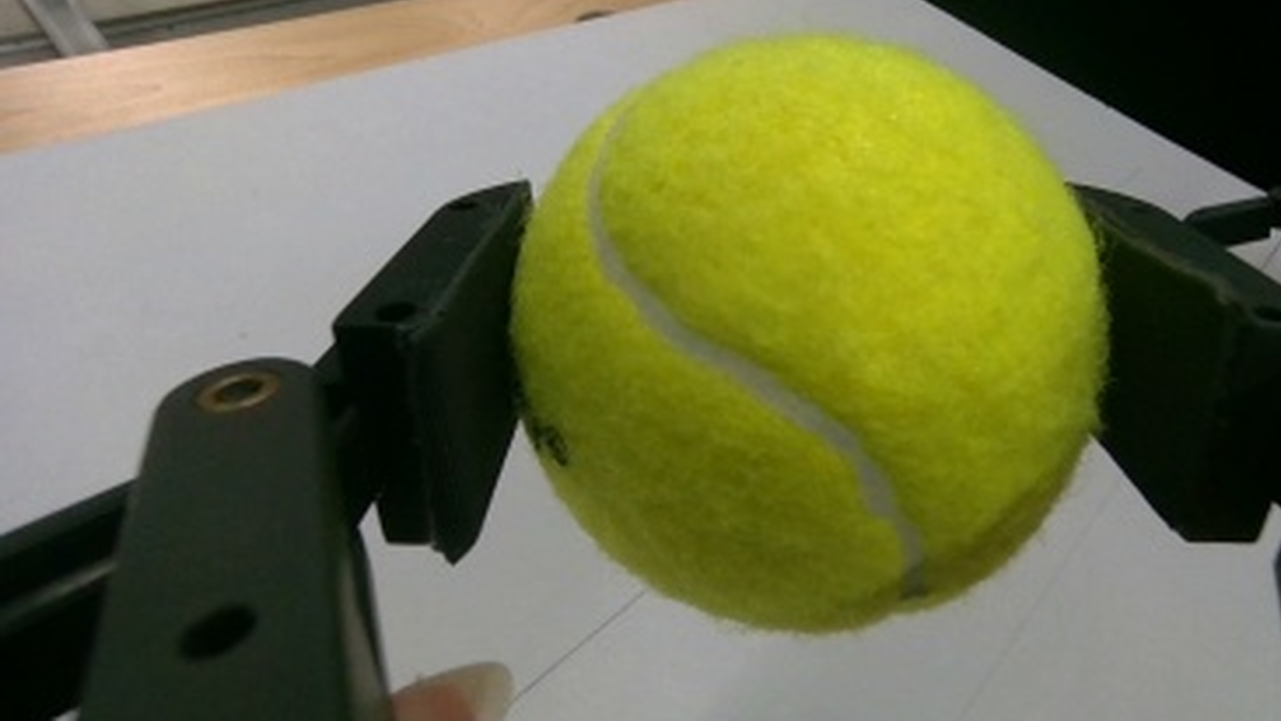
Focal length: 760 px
- the yellow-green tennis ball at pixel (810, 344) grip opening: 5.3 cm
